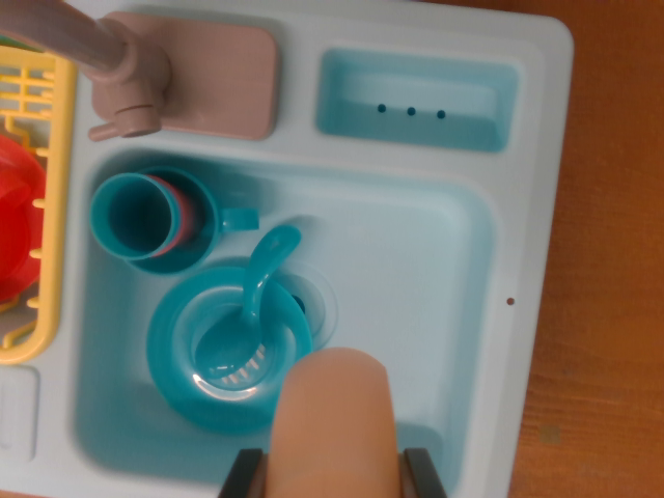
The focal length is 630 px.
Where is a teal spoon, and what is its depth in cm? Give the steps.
Location: (231, 341)
Opposite edges: (210, 376), (297, 229)
Apparent size = √((297 − 210)² + (376 − 229)²) = 171 px
True size ≈ 9.4 cm
Distance from the camera = focal length × true size ÷ apparent size = 630 × 9.4 ÷ 171 = 34.6 cm
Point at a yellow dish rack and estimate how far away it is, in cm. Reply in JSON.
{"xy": [43, 78], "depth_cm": 33.5}
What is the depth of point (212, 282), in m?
0.368
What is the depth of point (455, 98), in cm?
33.7
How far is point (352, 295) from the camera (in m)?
0.373
